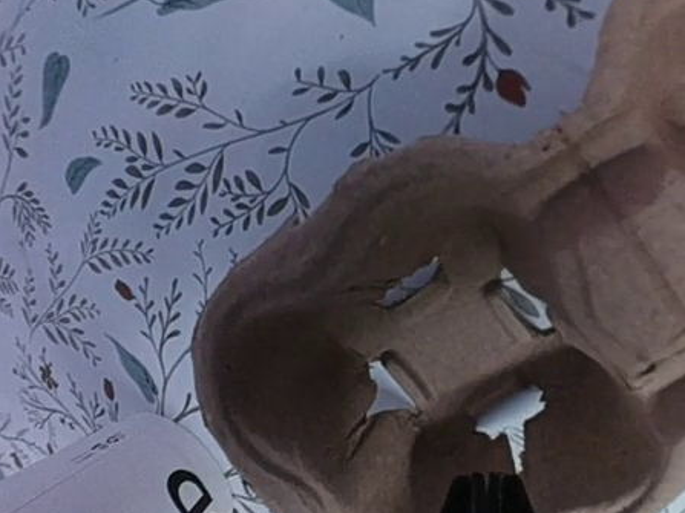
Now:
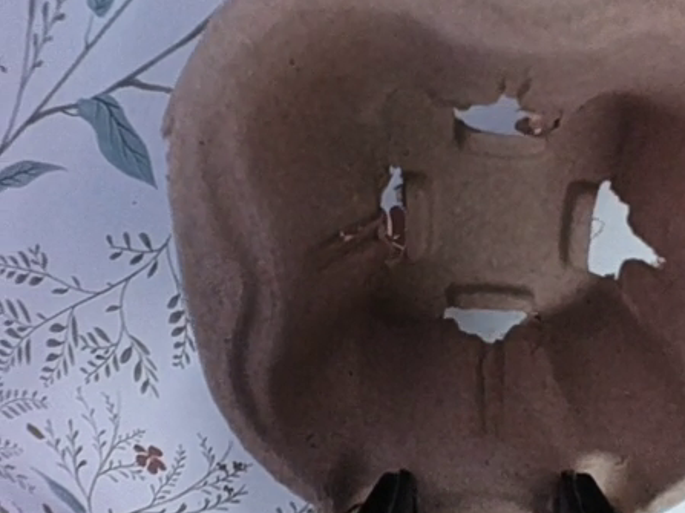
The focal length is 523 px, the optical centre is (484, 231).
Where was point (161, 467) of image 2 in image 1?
hidden
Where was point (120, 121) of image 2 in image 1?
out of view
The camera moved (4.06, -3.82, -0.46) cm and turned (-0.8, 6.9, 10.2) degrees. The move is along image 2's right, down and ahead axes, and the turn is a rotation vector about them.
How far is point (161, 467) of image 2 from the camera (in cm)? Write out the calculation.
Match in image 1: hidden, so can't triangulate
Depth by eye ≈ 15.3 cm
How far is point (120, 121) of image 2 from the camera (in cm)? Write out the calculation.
Match in image 1: out of view, so can't triangulate
Depth by eye ≈ 12.8 cm
